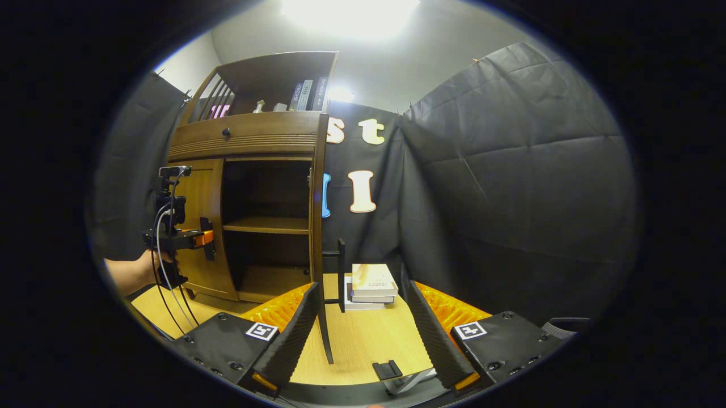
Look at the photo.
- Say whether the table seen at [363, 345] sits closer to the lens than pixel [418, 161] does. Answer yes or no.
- yes
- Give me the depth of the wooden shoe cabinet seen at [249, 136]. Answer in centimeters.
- 40.6 cm
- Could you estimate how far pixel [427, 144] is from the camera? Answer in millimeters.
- 1005 mm
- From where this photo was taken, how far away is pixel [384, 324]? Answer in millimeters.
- 514 mm
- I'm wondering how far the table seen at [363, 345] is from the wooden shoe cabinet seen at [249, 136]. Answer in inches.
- 30.3 in
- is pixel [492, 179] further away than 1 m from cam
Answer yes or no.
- no
